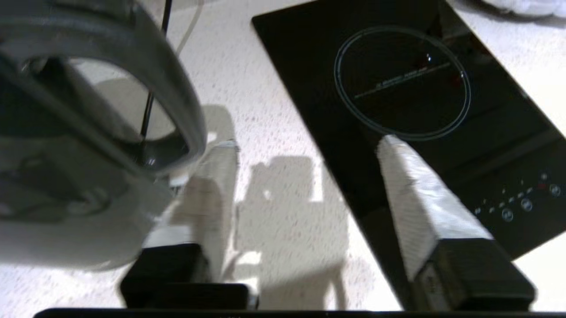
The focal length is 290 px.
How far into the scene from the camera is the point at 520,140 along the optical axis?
0.368 metres

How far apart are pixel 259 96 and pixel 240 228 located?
0.549 ft

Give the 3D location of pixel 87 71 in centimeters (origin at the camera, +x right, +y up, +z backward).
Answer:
(-25.0, 11.7, -36.3)

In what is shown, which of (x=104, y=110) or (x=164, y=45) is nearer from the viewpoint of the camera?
(x=164, y=45)

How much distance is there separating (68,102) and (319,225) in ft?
0.804

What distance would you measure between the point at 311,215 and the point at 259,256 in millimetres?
70

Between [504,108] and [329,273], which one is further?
[504,108]

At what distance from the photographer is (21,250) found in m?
0.168

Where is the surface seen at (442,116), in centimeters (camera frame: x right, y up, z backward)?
(20.7, 6.1, -37.3)

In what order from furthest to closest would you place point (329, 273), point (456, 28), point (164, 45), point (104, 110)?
1. point (456, 28)
2. point (329, 273)
3. point (104, 110)
4. point (164, 45)

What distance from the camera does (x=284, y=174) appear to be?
1.088 ft

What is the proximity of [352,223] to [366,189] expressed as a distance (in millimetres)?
43

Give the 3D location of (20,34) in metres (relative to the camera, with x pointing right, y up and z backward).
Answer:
(-0.092, 0.045, -0.100)

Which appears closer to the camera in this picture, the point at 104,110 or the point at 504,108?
the point at 104,110

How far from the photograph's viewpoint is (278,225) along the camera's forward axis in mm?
310

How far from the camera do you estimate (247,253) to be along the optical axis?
29.7 cm

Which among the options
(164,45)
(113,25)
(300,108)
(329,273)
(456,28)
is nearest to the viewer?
(113,25)

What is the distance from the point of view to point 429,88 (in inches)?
15.28

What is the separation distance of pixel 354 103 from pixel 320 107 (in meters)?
0.046

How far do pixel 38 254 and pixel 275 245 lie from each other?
192mm

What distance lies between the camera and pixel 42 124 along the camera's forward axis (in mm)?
129

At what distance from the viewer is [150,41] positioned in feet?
0.402

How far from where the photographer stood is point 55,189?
0.499ft
